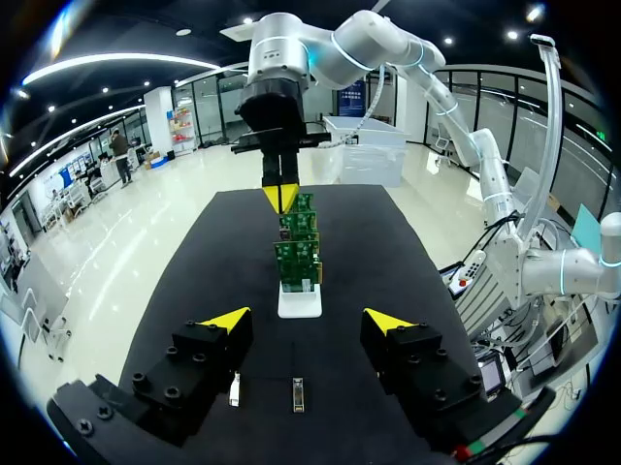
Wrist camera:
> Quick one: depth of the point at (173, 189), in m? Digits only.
2.871
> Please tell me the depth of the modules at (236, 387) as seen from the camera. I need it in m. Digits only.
0.234
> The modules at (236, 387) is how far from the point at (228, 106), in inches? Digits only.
239.9
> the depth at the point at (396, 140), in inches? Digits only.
86.1
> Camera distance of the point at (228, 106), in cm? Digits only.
445.1
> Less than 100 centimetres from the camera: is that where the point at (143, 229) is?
nope
